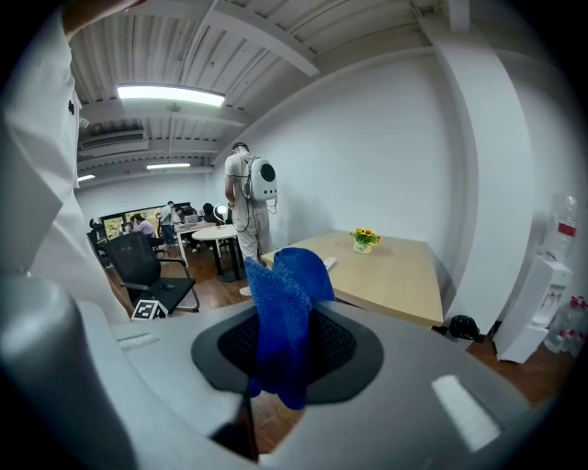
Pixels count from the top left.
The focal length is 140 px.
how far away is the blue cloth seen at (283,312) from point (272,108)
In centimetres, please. Roughly 250.0 centimetres.
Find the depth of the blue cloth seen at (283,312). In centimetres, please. Roughly 8.2 centimetres.
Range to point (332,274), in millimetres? Roughly 646 millimetres.
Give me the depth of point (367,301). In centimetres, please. Roughly 44.1 centimetres.
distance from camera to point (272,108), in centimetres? Roughly 166.5 centimetres.
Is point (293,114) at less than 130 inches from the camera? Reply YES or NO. YES.
